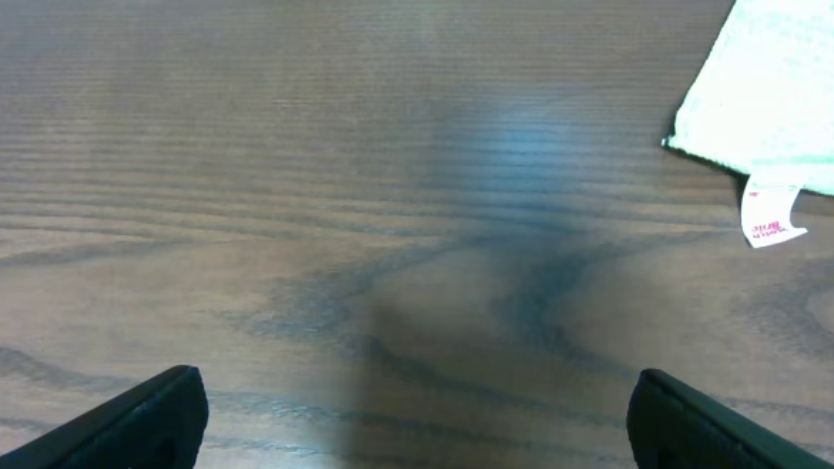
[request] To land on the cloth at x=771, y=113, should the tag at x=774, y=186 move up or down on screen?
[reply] Up
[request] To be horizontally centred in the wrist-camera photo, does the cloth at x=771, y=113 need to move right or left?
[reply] Left
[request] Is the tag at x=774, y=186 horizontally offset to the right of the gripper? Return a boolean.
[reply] True
